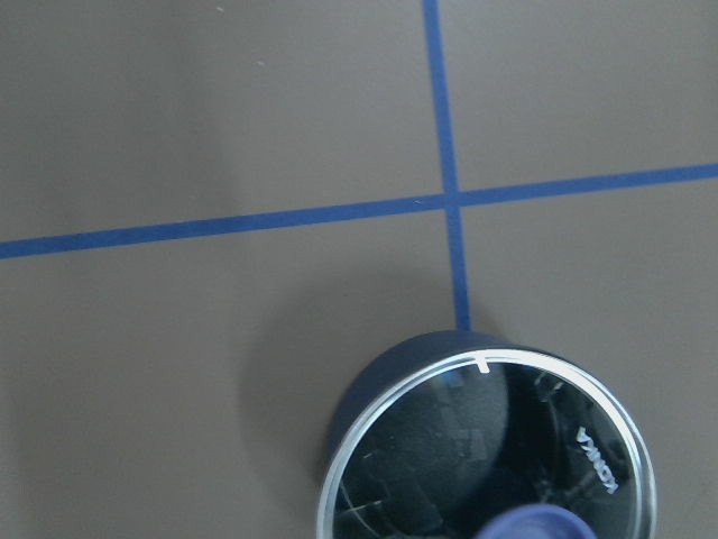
What's the depth to the lid at [449, 473]?
=> It's 0.333 metres away.
Would the surface at [663, 299] be more than 0.2 metres from the camera in this shot? Write 1 for yes and 0 for no.
=> 1
I want to know how far the lid at [449, 473] is from the surface at [445, 83].
=> Close to 0.250 metres.
